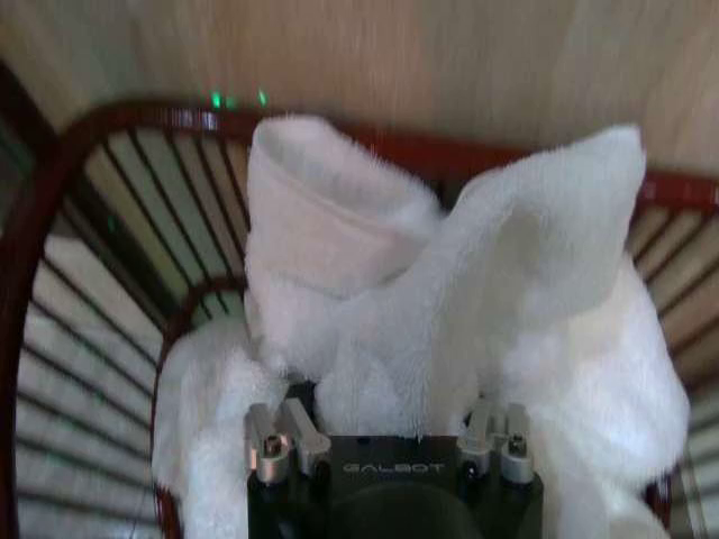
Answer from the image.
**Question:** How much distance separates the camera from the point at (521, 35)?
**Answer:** Looks like 7.1 inches.

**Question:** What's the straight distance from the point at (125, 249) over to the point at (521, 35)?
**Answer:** About 15.0 inches.

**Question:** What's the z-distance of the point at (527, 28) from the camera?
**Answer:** Roughly 7.0 inches.

